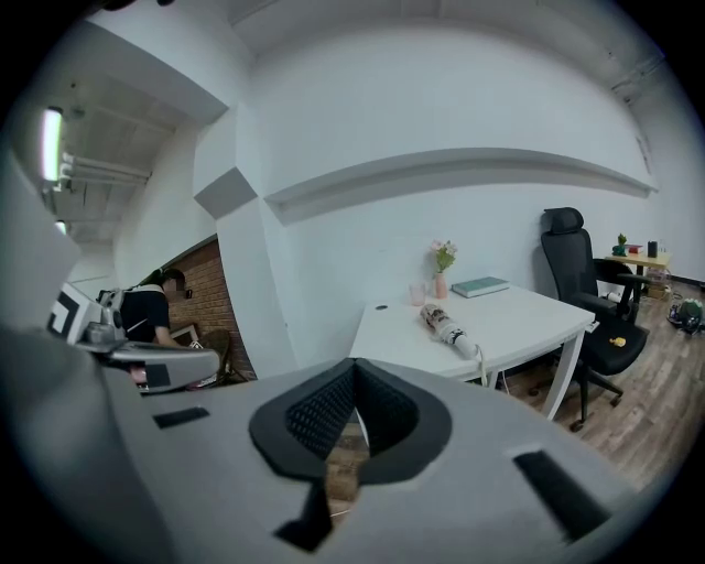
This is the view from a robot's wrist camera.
(1) how far the point at <281, 142> from the point at <467, 170>
In centimetres, please. Number only.
Solution: 111.8
(2) Could you tell me how far apart the point at <457, 199> and the point at <303, 342> really are? In centimetres, please. Number only.
Solution: 127.9
(3) Tell me how far it is between the point at <329, 237> and the point at <331, 199>. In centimetres, please. Number only.
Solution: 23.1
(4) What's the depth of the point at <281, 142> in this frame? In centimetres, please. Number only.
Solution: 78.1
